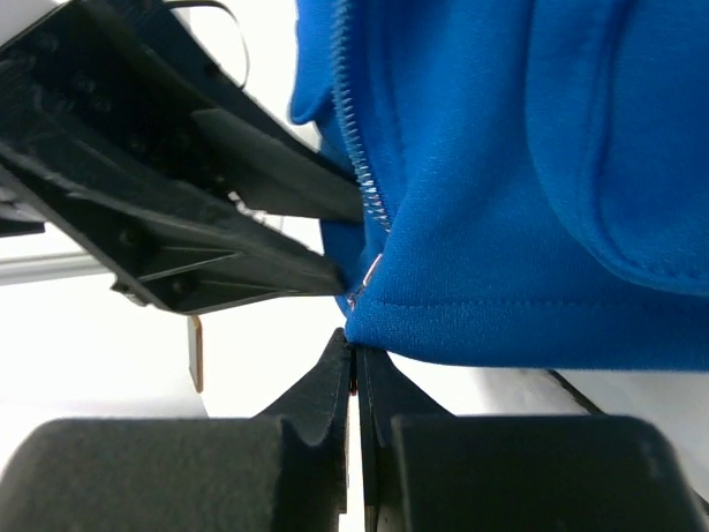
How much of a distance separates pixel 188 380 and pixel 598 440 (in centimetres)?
104.1

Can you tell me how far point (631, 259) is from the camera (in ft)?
0.329

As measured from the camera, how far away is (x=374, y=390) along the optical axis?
9.1 centimetres

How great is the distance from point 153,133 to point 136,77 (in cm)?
2.0

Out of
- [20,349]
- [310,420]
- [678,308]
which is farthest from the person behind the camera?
[20,349]

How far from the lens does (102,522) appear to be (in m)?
0.030

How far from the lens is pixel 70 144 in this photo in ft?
0.453

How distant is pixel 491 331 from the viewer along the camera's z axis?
4.80 inches

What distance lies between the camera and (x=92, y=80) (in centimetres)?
15.5

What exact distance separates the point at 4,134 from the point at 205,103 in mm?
63

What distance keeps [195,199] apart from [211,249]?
0.022m

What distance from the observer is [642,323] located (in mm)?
112

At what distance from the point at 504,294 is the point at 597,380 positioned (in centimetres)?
5.8

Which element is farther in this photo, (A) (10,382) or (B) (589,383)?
(A) (10,382)

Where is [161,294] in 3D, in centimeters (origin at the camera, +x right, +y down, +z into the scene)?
(-7.5, 1.1, 17.7)

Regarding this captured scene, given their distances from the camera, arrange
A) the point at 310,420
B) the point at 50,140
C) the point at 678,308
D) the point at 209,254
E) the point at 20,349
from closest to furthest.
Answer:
the point at 310,420 → the point at 678,308 → the point at 50,140 → the point at 209,254 → the point at 20,349

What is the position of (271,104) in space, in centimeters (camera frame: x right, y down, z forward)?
(-6.9, -13.4, 37.8)

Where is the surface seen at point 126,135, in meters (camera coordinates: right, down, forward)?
(-0.083, -0.047, 0.165)

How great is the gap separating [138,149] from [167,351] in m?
0.827

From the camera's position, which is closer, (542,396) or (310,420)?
(310,420)

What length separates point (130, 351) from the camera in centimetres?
88.2

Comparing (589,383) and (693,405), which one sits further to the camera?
(589,383)

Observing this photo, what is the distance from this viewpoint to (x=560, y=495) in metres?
0.030
